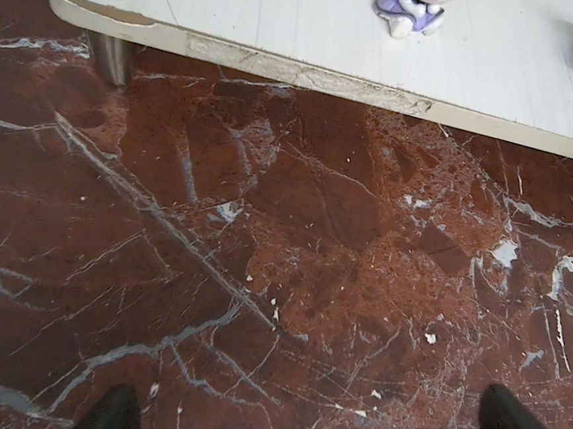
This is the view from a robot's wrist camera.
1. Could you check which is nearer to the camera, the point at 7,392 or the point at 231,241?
The point at 7,392.
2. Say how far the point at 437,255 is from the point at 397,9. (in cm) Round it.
13cm.
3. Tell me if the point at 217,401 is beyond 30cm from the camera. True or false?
False.
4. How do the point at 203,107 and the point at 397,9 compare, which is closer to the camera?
The point at 397,9.
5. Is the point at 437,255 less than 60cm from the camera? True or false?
True.
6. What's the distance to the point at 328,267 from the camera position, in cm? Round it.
24cm.
